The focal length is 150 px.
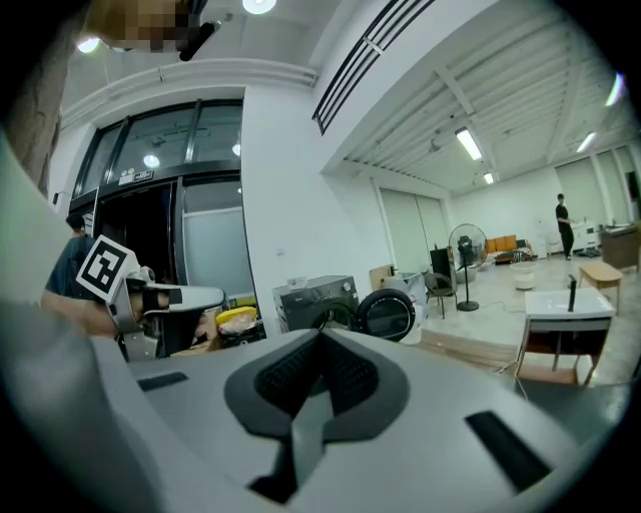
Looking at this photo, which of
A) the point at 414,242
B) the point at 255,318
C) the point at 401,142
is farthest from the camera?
the point at 414,242

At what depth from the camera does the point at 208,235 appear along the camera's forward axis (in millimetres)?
1783

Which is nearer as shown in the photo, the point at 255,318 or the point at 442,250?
the point at 255,318

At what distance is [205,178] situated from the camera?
1.79 meters

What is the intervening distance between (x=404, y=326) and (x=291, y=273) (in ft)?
4.41

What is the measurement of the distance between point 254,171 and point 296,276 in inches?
58.76

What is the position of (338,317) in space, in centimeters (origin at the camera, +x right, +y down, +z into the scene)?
(16.3, 57.3, 130.0)

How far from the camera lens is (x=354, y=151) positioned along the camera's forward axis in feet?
7.01

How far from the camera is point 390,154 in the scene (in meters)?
2.26

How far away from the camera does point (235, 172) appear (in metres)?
1.93

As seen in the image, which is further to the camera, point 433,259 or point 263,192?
point 433,259

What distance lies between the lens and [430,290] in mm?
2239

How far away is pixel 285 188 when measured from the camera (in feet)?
6.33

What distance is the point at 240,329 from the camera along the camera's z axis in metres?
1.20

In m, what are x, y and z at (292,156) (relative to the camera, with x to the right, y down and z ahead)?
(-0.406, -1.458, 2.026)

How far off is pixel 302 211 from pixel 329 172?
0.87 meters

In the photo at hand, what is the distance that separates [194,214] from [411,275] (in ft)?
10.91

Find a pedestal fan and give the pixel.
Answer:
(463, 245)
